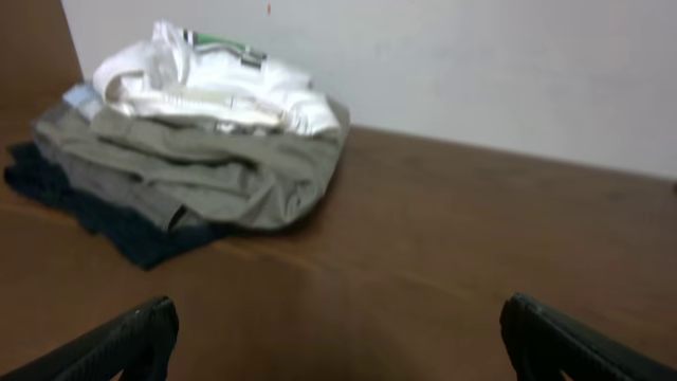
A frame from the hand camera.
Prompt: Say the garment @ (167, 78) is blown rightward. Does it drift toward the middle or the edge of the image?
Response: the middle

Prompt: The black fabric @ (149, 245) should sit in the middle of the final image. Trimming is not allowed, only adding canvas: which side, left or right?
Response: left

